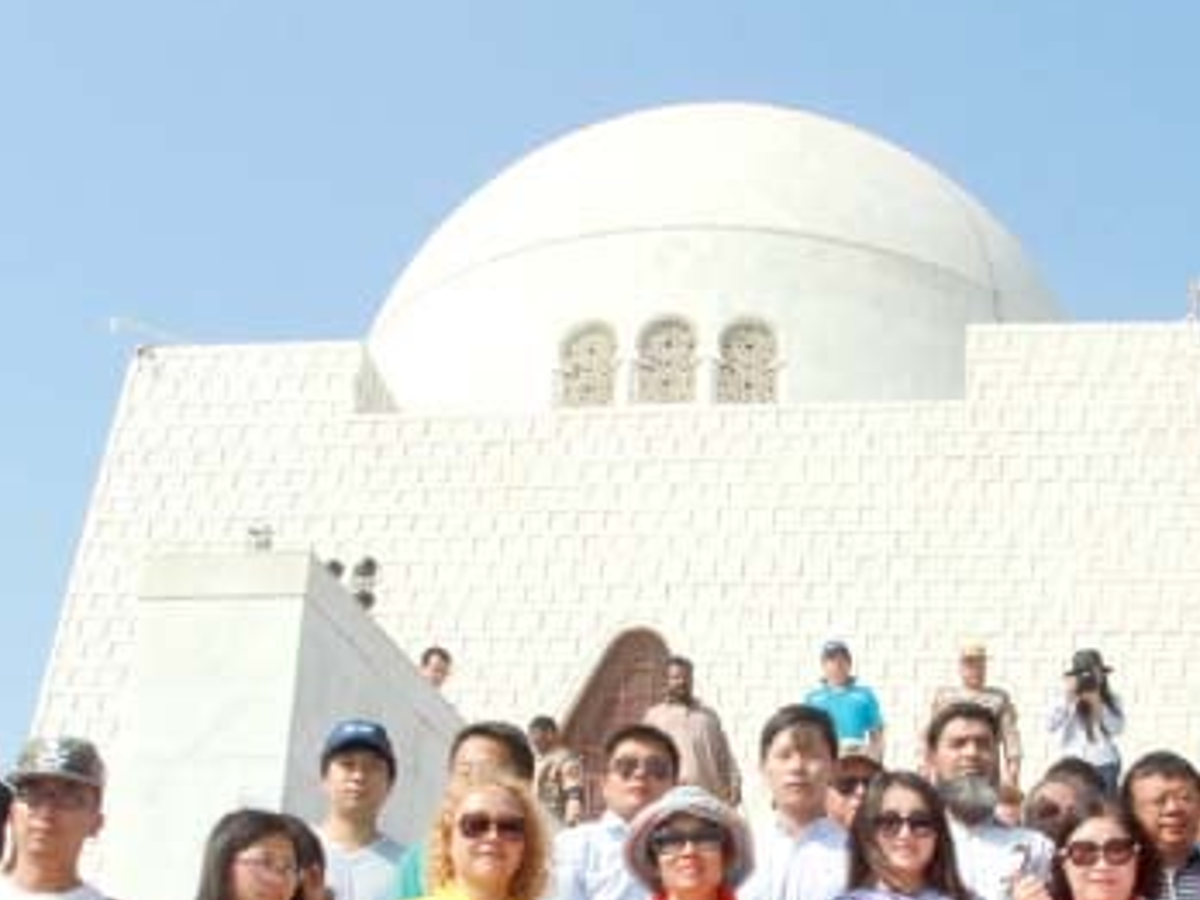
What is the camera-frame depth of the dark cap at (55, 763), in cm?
389.2
